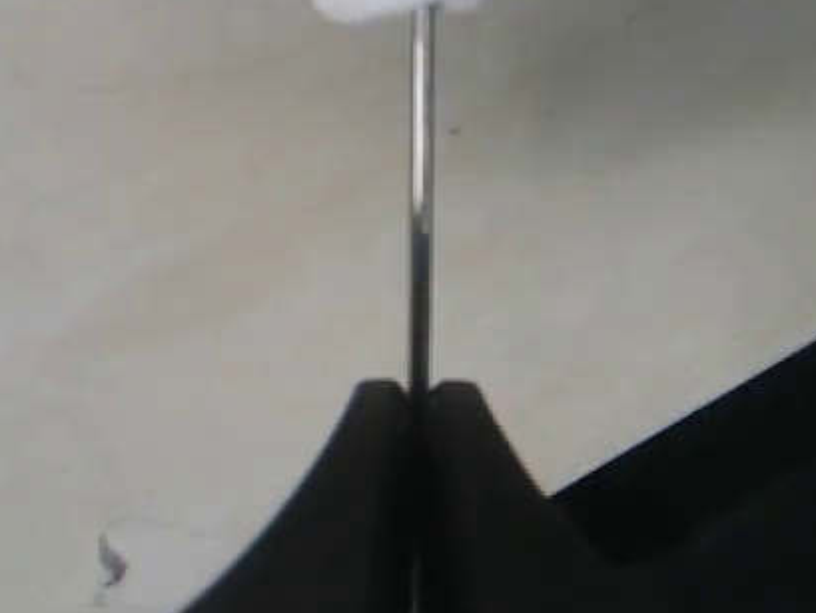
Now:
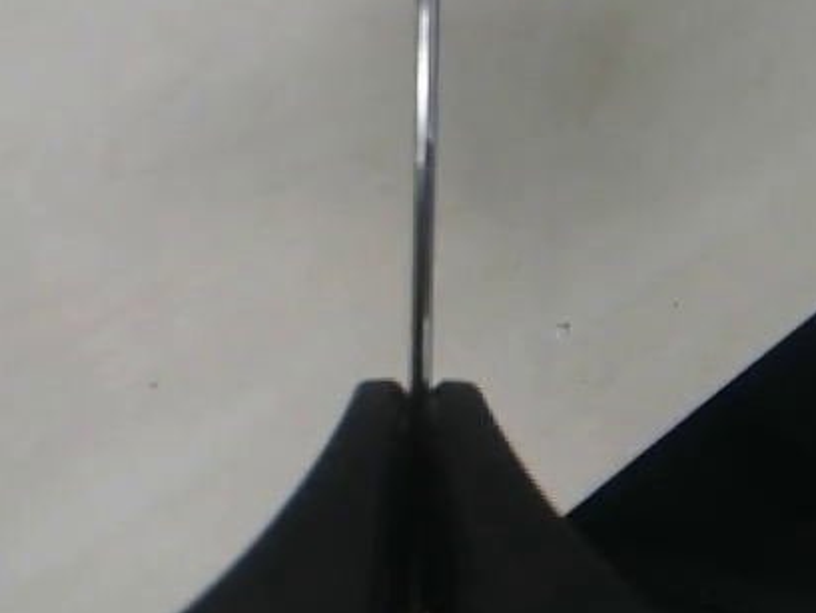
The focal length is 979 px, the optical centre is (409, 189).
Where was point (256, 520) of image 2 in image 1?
[538, 284]
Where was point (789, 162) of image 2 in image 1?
out of view
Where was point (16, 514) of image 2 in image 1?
[308, 251]
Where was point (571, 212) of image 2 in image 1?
out of view
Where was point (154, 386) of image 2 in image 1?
[453, 133]
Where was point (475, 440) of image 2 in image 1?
on the gripper
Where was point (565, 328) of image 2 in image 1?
out of view
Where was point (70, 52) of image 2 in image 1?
out of view
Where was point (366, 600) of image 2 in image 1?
on the gripper
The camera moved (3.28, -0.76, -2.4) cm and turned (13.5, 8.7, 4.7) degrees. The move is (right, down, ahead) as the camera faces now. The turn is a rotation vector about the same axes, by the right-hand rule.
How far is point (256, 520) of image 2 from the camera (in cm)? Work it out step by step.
Same point in image 1: (538, 284)
Lens distortion: small
Corrected for the turn = (538, 284) rotated by (-13.5, -8.7, -4.7) degrees = (408, 520)
Parallax in x = 408 − 256 = 152 px
Pixels from centre = 408 − 409 = -1 px
Depth = (focal length × move right − pixels from centre × move ahead) / parallax = (979 × 3.28 − (-1) × (-2.4)) / 152 = (3211.12 − 2.4) / 152 = 3208.72 / 152 = 21.1 cm
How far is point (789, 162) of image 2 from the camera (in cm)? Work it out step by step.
Same point in image 1: out of view, so can't triangulate
Estimated depth ≈ 27.5 cm
